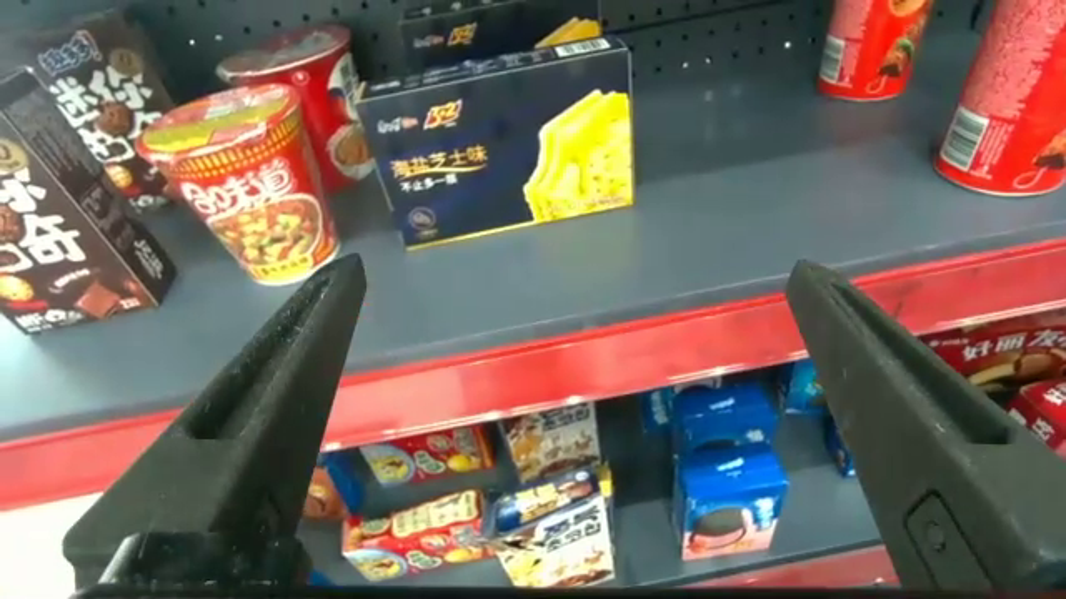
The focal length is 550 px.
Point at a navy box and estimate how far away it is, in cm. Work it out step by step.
Location: (502, 132)
Edge pixels: (379, 166), (631, 118)
Size in pixels = √((631 - 379)² + (166 - 118)²) = 257 px
Real size ≈ 15.4 cm
Depth = focal length × real size / size in pixels = 550 × 15.4 / 257 = 33.0 cm
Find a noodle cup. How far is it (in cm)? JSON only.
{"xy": [227, 147], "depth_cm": 28.3}
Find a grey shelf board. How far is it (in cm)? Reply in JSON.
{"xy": [787, 175], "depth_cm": 37.9}
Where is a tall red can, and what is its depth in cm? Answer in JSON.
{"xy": [875, 25], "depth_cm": 40.4}
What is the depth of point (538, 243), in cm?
35.0
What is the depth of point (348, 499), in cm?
60.5
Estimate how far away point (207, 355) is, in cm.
31.5
